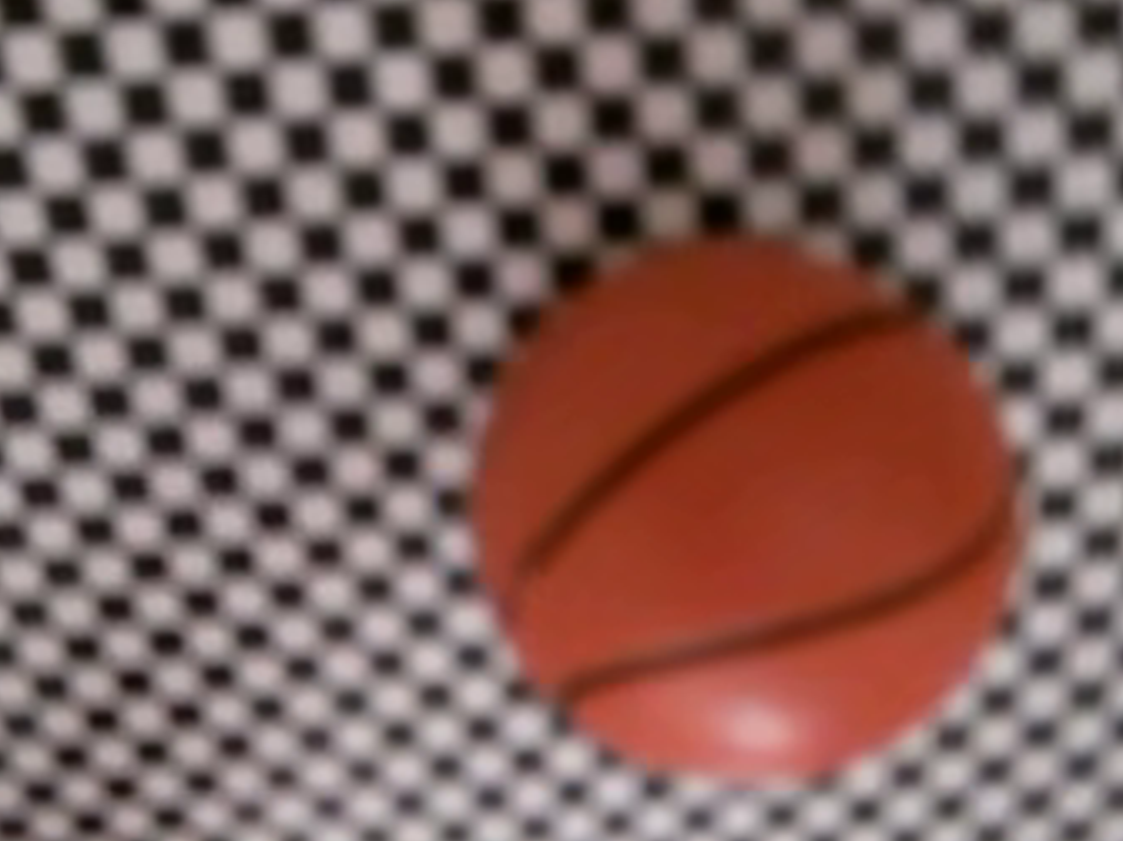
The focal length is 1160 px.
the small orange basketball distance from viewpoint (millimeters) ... 112
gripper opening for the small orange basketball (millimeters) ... 56
